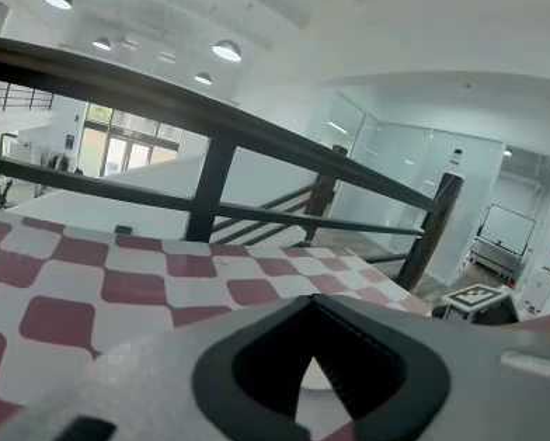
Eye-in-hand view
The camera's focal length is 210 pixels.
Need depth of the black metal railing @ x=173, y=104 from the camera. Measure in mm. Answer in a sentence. In this image, the depth of the black metal railing @ x=173, y=104 is roughly 391mm.
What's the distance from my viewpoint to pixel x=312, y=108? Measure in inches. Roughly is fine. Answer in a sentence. Pixel x=312, y=108 is at a depth of 130in.
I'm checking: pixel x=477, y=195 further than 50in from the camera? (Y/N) Y.
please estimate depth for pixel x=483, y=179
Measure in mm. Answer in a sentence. Pixel x=483, y=179 is at a depth of 2420mm.
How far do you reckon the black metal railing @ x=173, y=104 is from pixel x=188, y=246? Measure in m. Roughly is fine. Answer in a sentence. From the black metal railing @ x=173, y=104 to pixel x=188, y=246 it is 0.30m.
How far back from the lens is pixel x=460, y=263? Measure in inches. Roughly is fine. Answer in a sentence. Relative to the camera, pixel x=460, y=263 sits at a depth of 106in.
